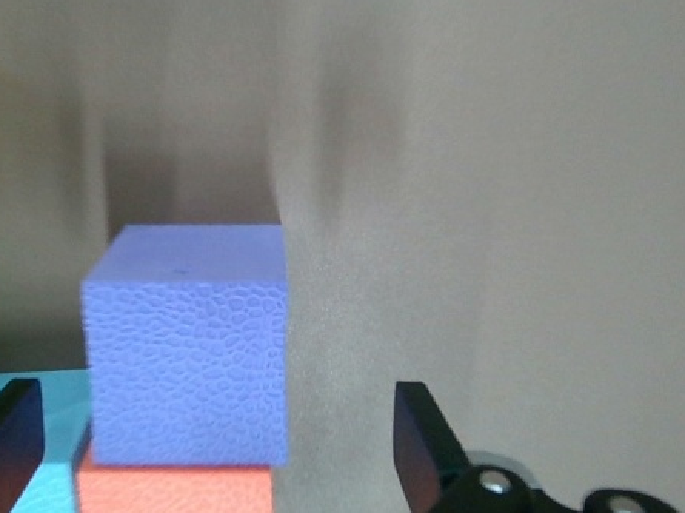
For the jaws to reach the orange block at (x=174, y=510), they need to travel 1.3 cm left, 3.2 cm down and 0.6 cm forward.
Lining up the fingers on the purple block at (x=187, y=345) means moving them 0.8 cm left and 2.0 cm up.
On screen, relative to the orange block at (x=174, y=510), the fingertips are higher.
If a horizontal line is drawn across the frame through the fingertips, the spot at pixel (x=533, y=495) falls below it.
